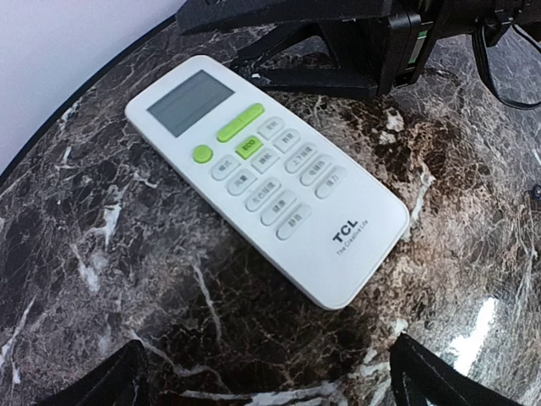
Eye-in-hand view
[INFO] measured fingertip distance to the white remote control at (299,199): 61 mm
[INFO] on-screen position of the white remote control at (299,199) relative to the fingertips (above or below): above
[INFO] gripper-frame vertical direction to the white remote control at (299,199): up
